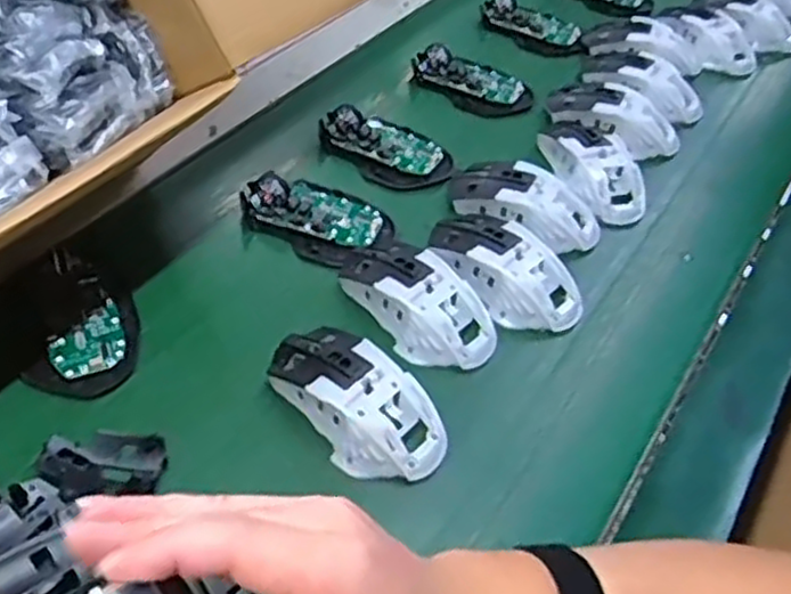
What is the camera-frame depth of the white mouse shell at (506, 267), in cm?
55.8
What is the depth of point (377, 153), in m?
0.649
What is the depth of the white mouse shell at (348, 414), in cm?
47.1
